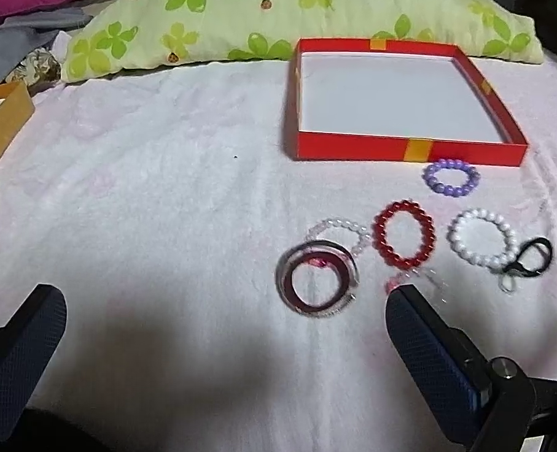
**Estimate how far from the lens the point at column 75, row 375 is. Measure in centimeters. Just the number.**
24.2

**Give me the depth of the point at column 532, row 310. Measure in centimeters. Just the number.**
25.9

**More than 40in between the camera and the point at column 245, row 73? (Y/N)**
N

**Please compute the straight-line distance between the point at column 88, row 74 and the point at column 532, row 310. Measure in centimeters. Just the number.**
69.0

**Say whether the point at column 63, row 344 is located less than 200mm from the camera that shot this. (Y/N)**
N

